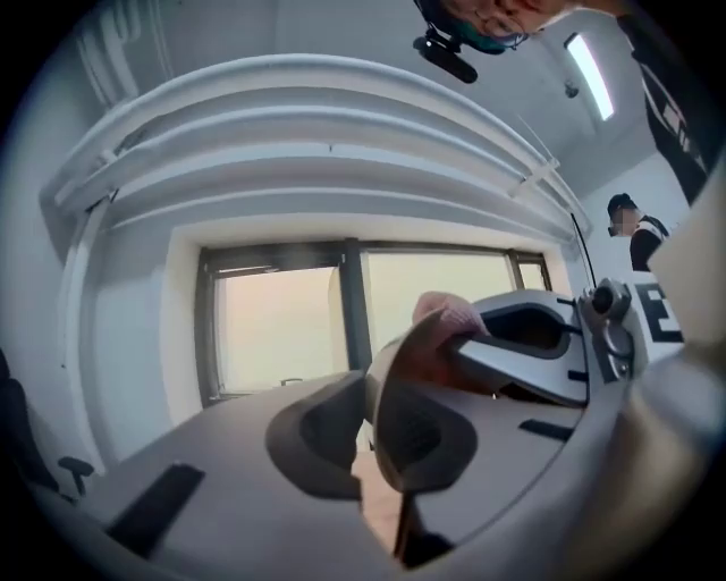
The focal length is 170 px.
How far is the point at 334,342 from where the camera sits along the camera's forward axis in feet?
3.068

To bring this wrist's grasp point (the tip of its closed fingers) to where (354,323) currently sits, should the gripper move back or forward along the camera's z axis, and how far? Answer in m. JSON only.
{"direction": "forward", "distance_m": 0.791}

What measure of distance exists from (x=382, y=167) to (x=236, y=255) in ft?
3.060

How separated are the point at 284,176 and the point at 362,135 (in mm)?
422

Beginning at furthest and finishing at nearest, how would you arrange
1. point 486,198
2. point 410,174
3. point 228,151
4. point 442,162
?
point 486,198
point 410,174
point 442,162
point 228,151

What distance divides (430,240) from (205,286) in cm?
143.3

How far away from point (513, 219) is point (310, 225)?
156.1 centimetres

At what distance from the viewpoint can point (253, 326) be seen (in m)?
0.848

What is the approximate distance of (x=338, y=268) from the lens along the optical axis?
985 mm

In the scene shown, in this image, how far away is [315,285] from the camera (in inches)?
37.97

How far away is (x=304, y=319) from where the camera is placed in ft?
3.020

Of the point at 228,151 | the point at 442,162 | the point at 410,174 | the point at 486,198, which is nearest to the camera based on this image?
the point at 228,151

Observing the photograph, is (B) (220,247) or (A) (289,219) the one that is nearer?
(A) (289,219)

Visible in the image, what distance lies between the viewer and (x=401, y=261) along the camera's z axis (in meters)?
1.128

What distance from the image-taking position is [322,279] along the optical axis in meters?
0.979

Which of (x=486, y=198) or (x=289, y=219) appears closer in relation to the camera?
(x=289, y=219)

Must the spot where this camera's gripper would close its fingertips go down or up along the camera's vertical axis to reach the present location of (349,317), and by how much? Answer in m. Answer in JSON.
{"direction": "down", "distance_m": 0.102}

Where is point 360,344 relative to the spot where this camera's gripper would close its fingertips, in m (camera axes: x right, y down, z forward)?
(-0.023, 0.242, 0.773)

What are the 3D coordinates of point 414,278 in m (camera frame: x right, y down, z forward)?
(0.346, -0.069, 1.122)

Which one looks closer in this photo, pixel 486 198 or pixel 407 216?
pixel 407 216

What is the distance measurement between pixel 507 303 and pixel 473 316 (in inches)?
1.83

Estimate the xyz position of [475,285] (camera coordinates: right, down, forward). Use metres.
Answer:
(0.913, -0.028, 1.241)

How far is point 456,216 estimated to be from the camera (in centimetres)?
91.6

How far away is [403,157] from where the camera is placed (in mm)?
681

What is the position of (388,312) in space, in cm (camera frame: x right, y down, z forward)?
(15.5, 14.5, 102.7)

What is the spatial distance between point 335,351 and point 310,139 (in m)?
1.013

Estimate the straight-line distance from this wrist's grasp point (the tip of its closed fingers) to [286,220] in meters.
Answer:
0.801
